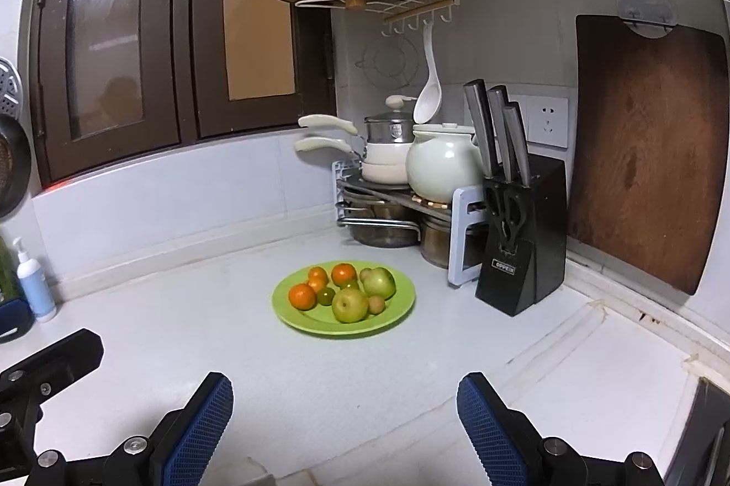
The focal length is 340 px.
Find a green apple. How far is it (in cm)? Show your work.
Pixel: (350, 303)
Endpoints: (331, 305), (368, 305)
Apparent span = 368 − 331 = 37 px
Actual span ≈ 4.9 cm
Distance = focal length × actual span / apparent span = 340 × 4.9 / 37 = 45.0 cm
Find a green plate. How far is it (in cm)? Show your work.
Pixel: (317, 320)
Endpoints: (272, 298), (414, 298)
Apparent span = 414 − 272 = 142 px
Actual span ≈ 21.8 cm
Distance = focal length × actual span / apparent span = 340 × 21.8 / 142 = 52.2 cm
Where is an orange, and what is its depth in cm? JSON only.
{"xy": [301, 295], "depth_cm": 49.7}
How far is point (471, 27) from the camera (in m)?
0.53
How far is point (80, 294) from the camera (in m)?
0.60
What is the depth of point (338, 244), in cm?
75.1
